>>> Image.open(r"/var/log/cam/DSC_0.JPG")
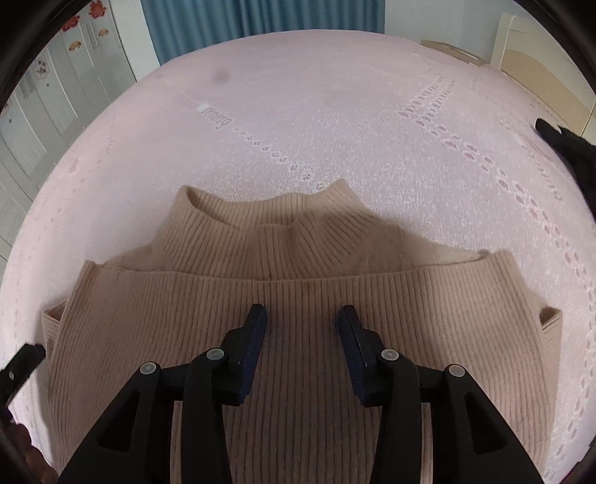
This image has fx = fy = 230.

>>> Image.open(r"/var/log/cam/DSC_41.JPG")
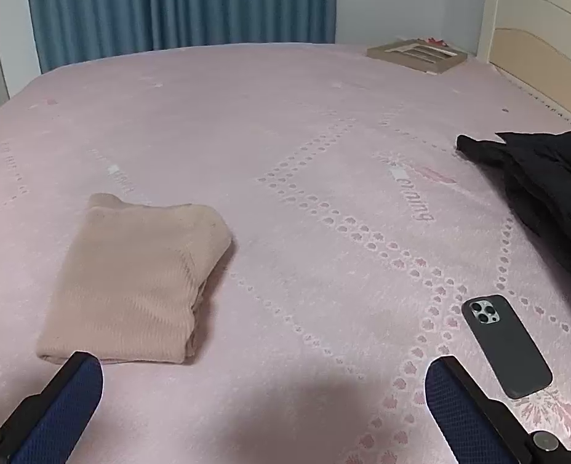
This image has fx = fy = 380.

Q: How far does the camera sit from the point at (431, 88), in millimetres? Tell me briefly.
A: It's roughly 1158 millimetres from the lens.
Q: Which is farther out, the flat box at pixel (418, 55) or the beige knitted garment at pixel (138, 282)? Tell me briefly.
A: The flat box is more distant.
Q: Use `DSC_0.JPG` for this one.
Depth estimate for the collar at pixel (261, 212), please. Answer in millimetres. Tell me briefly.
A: I'd estimate 151 millimetres.
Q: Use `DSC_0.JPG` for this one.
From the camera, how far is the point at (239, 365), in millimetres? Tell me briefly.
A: The depth is 70 millimetres.
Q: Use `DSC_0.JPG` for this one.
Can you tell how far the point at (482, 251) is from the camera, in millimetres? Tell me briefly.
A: It's about 130 millimetres away.
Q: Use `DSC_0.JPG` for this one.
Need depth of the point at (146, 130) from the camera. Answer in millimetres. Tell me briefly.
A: Looks like 262 millimetres.
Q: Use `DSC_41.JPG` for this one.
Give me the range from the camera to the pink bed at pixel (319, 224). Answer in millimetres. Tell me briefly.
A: I'd say 566 millimetres.
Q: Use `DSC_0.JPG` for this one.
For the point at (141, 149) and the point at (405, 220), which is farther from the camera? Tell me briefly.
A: The point at (141, 149) is deeper.
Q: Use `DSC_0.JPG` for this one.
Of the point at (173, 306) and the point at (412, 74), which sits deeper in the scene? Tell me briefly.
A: the point at (412, 74)
